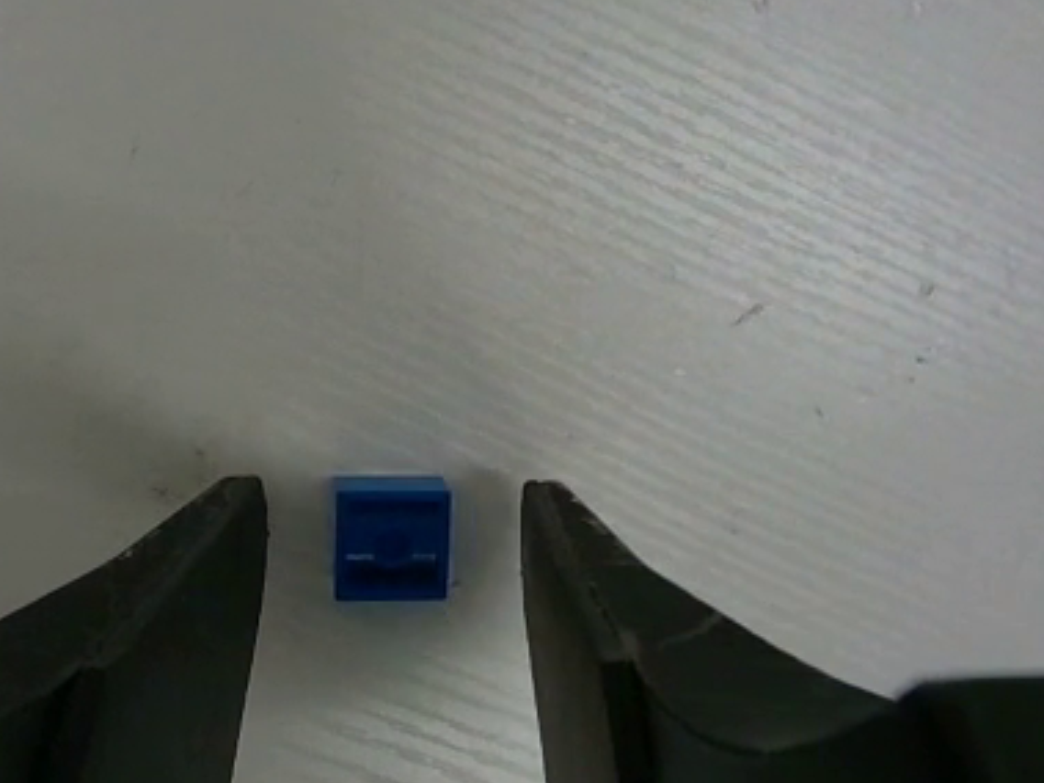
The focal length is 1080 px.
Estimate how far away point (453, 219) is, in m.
0.152
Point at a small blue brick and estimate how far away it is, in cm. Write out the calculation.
Pixel: (392, 519)
Edges: (392, 478), (392, 599)
Apparent size = 599 − 478 = 121 px
Physical size ≈ 1.7 cm
Distance from the camera = focal length × physical size / apparent size = 1080 × 1.7 / 121 = 15.2 cm
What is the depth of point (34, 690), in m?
0.077
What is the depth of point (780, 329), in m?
0.162
